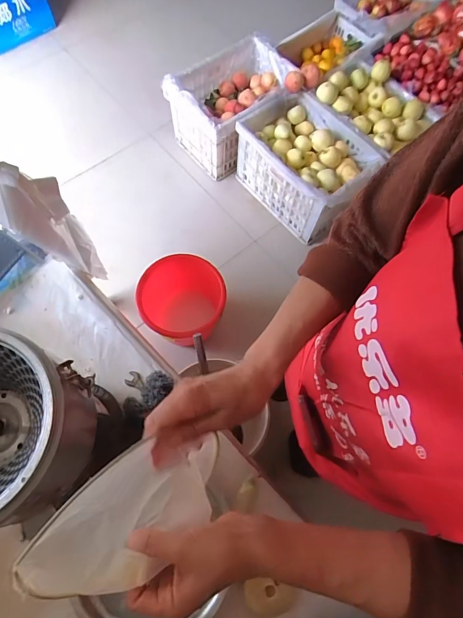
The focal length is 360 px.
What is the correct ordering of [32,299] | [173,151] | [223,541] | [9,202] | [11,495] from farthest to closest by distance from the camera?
[173,151], [32,299], [9,202], [11,495], [223,541]

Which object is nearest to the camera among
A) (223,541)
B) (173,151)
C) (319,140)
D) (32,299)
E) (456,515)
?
(456,515)

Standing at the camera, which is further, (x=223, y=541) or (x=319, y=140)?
(x=319, y=140)

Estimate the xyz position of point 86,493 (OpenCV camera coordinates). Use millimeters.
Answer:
(-117, 149, 290)

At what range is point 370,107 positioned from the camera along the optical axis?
1.649 meters

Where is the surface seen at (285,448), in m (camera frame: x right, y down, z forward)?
(0.182, 0.474, 1.242)

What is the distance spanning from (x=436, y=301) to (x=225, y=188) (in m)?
1.566

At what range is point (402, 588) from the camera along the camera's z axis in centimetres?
29.5

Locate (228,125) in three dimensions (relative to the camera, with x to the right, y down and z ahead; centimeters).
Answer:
(-1.3, -72.8, 145.8)

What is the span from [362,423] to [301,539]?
12.2cm

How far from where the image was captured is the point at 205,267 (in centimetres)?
127.2

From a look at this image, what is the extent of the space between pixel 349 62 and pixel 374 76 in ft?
0.493

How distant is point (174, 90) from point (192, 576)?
1649 millimetres

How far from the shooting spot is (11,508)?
0.394 m

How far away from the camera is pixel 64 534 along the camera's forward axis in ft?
0.946

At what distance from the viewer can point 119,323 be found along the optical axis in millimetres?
921

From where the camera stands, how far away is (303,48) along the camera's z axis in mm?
1893

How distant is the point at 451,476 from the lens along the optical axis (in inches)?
10.41

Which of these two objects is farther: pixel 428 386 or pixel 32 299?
pixel 32 299

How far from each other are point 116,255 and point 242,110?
2.647 feet

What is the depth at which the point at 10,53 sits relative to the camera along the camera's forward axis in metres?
1.840

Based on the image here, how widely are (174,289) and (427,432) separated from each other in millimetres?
1022

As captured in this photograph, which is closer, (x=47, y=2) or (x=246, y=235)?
(x=246, y=235)
